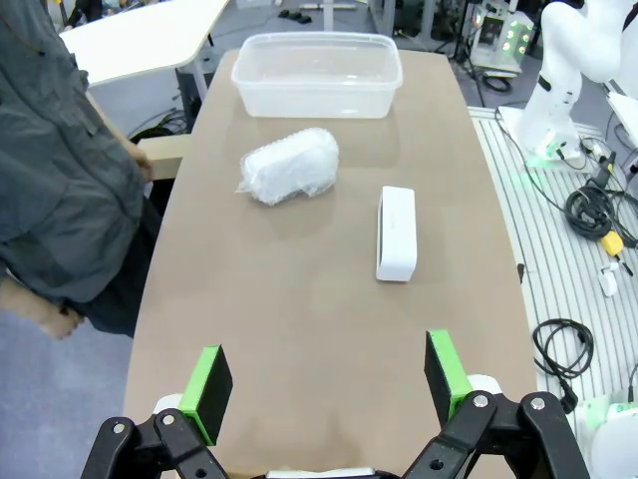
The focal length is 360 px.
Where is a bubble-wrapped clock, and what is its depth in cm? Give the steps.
Position in the image: (289, 165)
Edge pixels: (278, 140), (296, 193)
Span in the image = sqrt((296 - 278)^2 + (193 - 140)^2) = 56 px
Actual span ≈ 9.1 cm
Distance = focal length * actual span / span in the image = 360 * 9.1 / 56 = 58.5 cm
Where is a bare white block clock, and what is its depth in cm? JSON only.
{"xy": [396, 234], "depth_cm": 48.8}
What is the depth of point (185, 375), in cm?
45.7
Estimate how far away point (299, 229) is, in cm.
57.7
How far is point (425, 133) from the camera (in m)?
0.691
